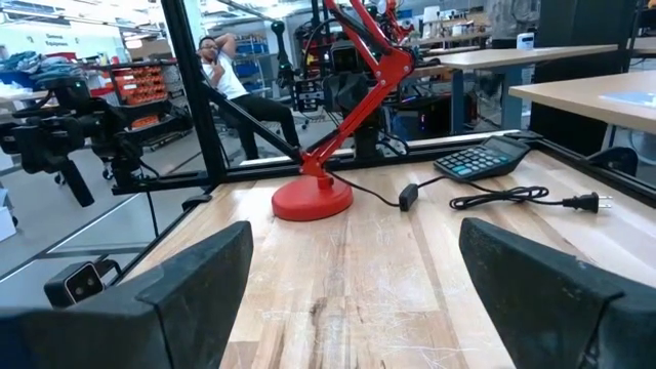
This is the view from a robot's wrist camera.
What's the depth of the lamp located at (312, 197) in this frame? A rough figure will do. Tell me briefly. Maybe 58 cm.
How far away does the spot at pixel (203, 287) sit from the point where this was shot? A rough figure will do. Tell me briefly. Close to 8 cm.
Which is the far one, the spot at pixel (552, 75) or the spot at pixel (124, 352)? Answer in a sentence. My answer is the spot at pixel (552, 75).
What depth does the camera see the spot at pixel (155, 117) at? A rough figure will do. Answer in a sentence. It's 92 cm away.
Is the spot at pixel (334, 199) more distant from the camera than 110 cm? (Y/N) N
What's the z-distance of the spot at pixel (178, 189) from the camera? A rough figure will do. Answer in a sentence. Its depth is about 85 cm.
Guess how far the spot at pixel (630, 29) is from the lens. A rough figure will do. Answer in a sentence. The depth is 183 cm.
